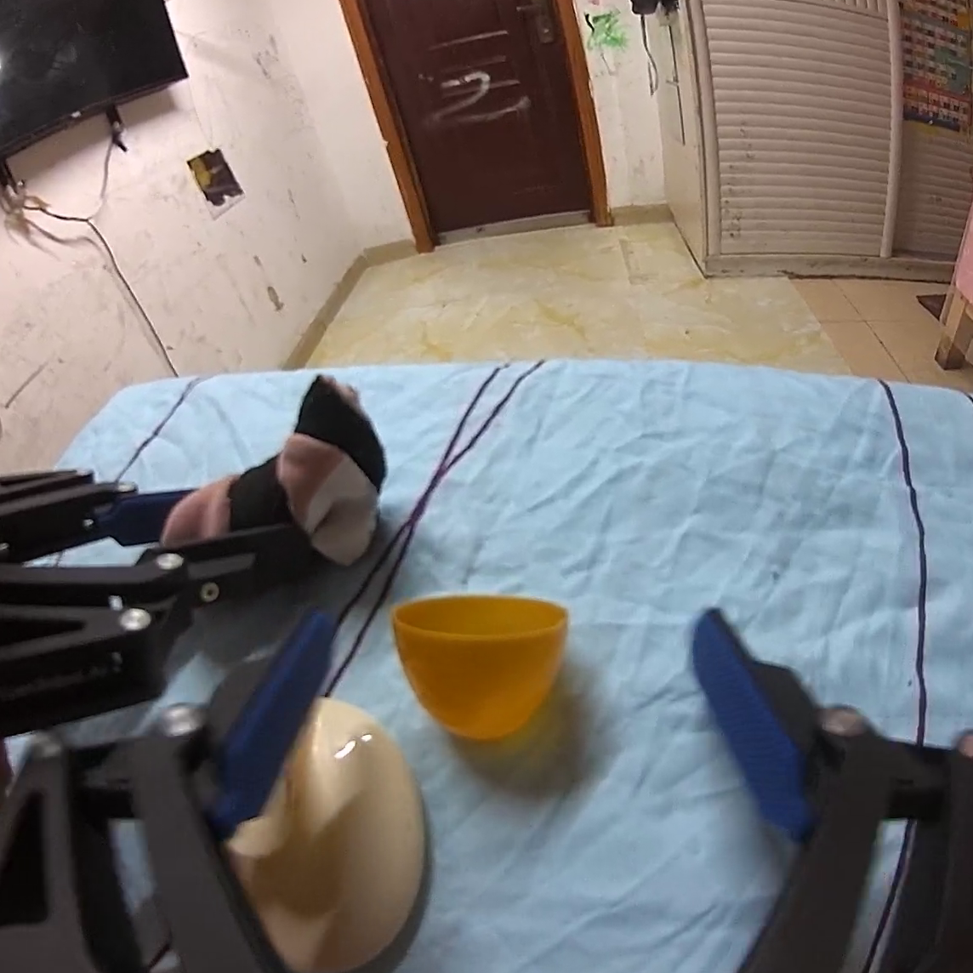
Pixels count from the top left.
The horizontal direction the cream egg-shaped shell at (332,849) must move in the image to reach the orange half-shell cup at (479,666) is right.
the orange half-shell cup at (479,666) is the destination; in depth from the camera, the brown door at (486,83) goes closer
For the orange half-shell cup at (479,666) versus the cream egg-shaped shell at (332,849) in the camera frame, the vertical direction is up.
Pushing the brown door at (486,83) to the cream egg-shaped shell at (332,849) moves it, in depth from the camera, closer
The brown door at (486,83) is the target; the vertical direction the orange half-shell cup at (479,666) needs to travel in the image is up.
